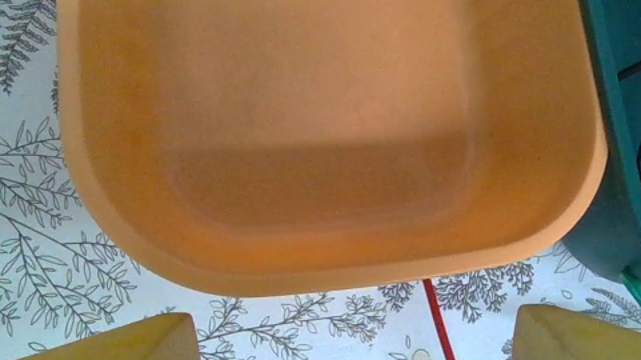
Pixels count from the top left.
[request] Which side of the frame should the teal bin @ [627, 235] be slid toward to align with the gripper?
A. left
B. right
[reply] A
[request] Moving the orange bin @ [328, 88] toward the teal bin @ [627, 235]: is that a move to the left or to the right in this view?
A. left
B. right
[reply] B
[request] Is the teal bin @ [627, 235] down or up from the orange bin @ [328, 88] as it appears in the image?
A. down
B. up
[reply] A
